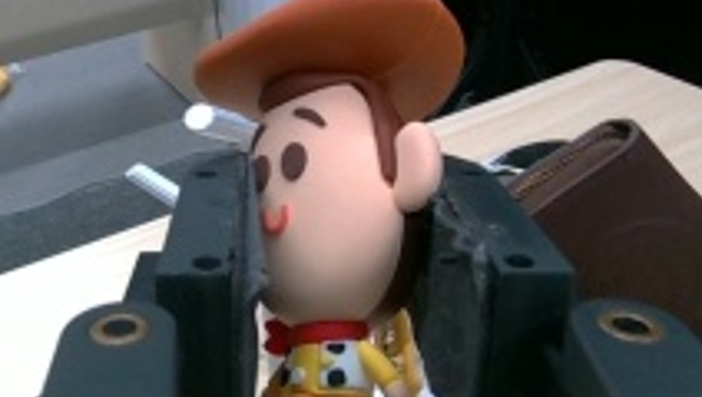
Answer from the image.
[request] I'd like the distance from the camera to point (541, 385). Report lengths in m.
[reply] 0.08 m
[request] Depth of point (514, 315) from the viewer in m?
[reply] 0.08 m
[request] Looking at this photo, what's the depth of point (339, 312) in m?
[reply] 0.09 m
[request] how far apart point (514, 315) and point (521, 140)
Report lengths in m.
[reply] 0.53 m
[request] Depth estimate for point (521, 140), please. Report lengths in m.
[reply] 0.59 m
